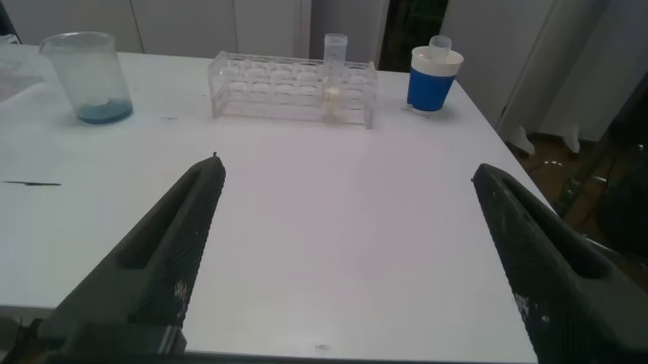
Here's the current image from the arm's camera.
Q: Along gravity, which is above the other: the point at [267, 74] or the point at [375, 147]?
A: the point at [267, 74]
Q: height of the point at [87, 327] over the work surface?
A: 7.3 in
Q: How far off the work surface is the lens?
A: 9.8 in
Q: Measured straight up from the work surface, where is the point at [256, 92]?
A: 1.0 in
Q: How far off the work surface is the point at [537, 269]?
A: 7.2 in
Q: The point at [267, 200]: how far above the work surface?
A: 0.0 in
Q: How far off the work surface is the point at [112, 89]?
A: 1.8 in
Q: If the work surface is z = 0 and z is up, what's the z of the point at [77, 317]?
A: 7.3 in
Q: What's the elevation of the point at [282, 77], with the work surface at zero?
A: 1.8 in
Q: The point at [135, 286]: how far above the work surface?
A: 7.3 in
